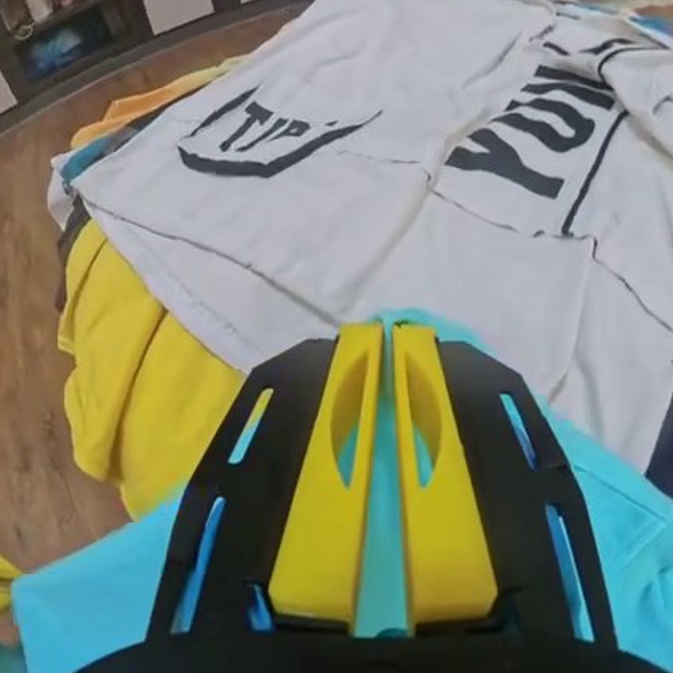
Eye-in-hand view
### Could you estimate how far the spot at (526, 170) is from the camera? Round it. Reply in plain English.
The spot at (526, 170) is at a depth of 28 cm.

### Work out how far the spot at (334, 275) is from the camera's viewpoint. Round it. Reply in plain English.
The scene depth at the spot at (334, 275) is 26 cm.

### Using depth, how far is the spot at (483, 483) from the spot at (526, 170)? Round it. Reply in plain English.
The segment joining the spot at (483, 483) and the spot at (526, 170) has a length of 27 cm.

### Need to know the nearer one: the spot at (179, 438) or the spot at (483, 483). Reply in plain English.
In the comparison between the spot at (179, 438) and the spot at (483, 483), the closer to the camera is the spot at (483, 483).

